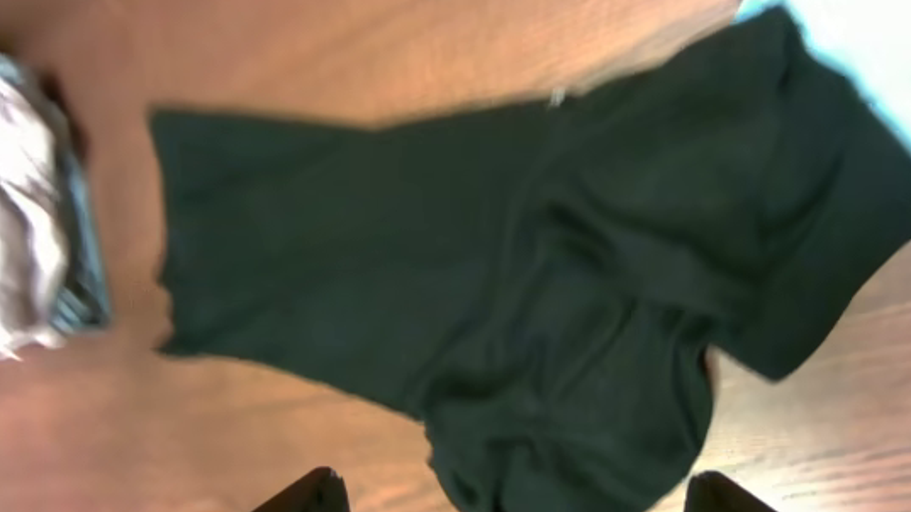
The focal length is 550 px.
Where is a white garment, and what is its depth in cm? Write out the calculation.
Location: (19, 234)
Endpoints: (22, 94), (22, 345)
Apparent span = 345 − 94 = 251 px
True span ≈ 25.0 cm
Distance = focal length × true span / apparent span = 550 × 25.0 / 251 = 54.8 cm
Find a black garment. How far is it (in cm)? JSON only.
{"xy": [491, 265], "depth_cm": 41.1}
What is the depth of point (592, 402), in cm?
39.1
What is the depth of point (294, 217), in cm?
48.1
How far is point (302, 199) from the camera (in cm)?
47.5
